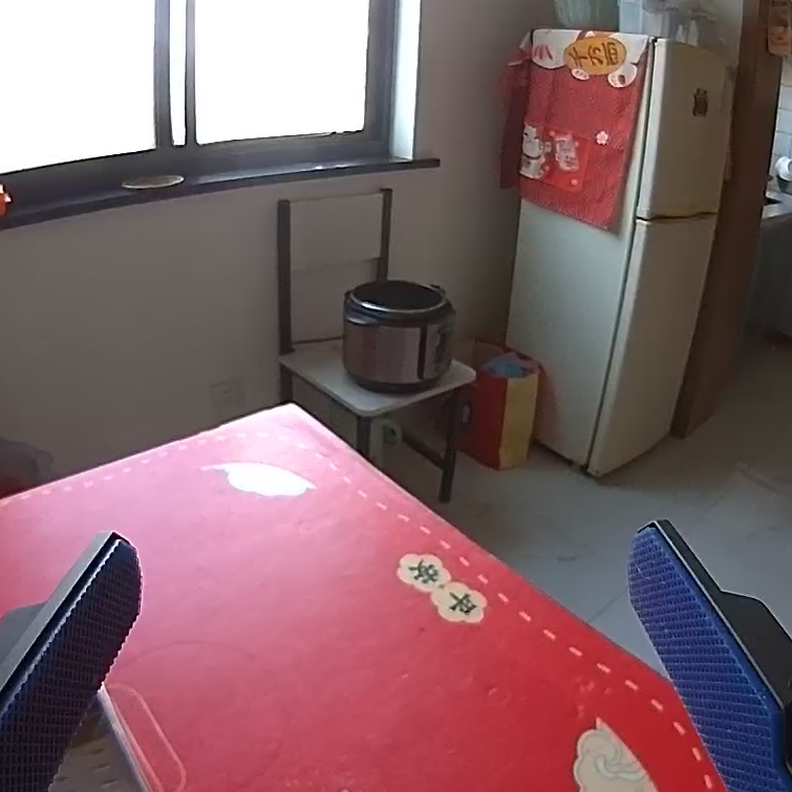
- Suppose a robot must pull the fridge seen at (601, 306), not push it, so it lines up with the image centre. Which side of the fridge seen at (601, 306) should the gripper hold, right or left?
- left
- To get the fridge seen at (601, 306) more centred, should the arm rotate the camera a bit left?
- no
